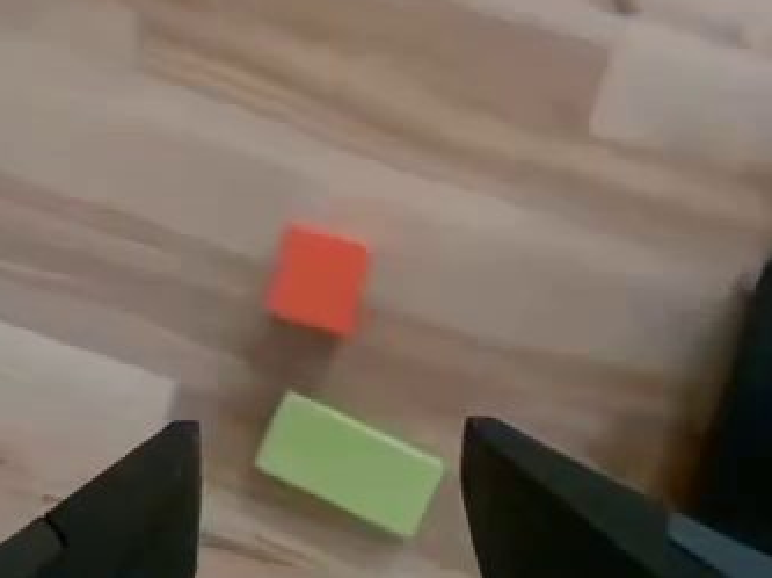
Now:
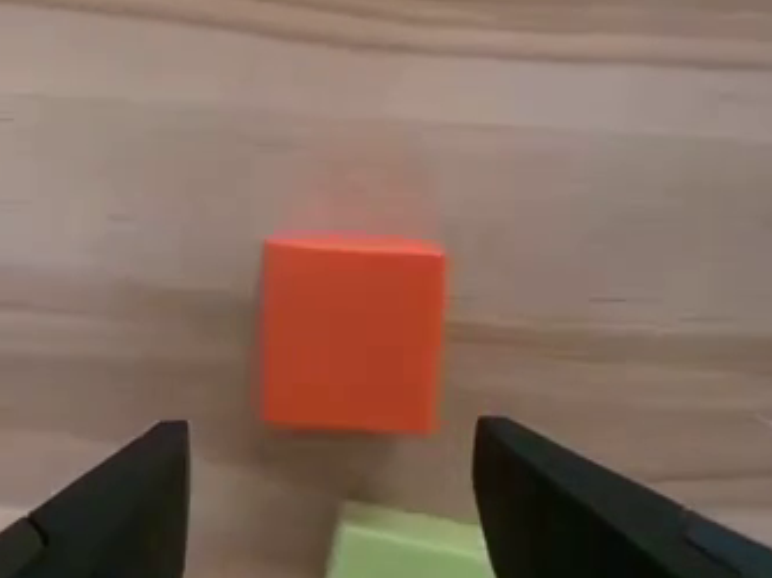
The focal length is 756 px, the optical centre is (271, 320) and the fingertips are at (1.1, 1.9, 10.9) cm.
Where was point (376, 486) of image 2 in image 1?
[314, 381]
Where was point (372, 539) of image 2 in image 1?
[307, 404]
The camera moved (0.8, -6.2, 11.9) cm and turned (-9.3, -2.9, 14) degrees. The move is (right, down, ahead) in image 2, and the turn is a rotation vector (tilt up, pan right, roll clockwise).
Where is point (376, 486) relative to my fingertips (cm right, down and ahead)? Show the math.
In image 1: (314, 381)
Lens distortion: small
Without the rotation = (314, 381) rotated by (9.3, 2.9, -14) degrees = (351, 242)
Disparity in y = 242 - 486 = -244 px
Pixels from centre = 242 - 320 = -78 px
Depth = (focal length × move down - pixels from centre × move ahead) / disparity = (756 × (-6.2) - (-78) × 11.9) / (-244) = (-4687.2 - (-928.2)) / (-244) = -3759 / (-244) = 15.4 cm
Right of the camera = (x - centre x) × depth / focal length = (376 - 271) × 15.4 / 756 = 2.1 cm
Down from the camera = (y - centre y) × depth / focal length = (486 - 320) × 15.4 / 756 = 3.4 cm
From the fingertips = (right, down, depth) - fingertips = (2.1, 3.4, 15.4) - (1.1, 1.9, 10.9) = (1.0, 1.5, 4.5) cm
Between the fingers? no
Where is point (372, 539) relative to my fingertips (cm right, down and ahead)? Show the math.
In image 1: (307, 404)
Lens distortion: small
Without the rotation = (307, 404) rotated by (9.3, 2.9, -14) degrees = (349, 266)
Disparity in y = 266 - 539 = -273 px
Pixels from centre = 266 - 320 = -54 px
Depth = (focal length × move down - pixels from centre × move ahead) / disparity = (756 × (-6.2) - (-54) × 11.9) / (-273) = (-4687.2 - (-642.6)) / (-273) = -4044.6 / (-273) = 14.8 cm
Right of the camera = (x - centre x) × depth / focal length = (372 - 271) × 14.8 / 756 = 2.0 cm
Down from the camera = (y - centre y) × depth / focal length = (539 - 320) × 14.8 / 756 = 4.3 cm
From the fingertips = (right, down, depth) - fingertips = (2.0, 4.3, 14.8) - (1.1, 1.9, 10.9) = (0.9, 2.4, 3.9) cm
Between the fingers? no
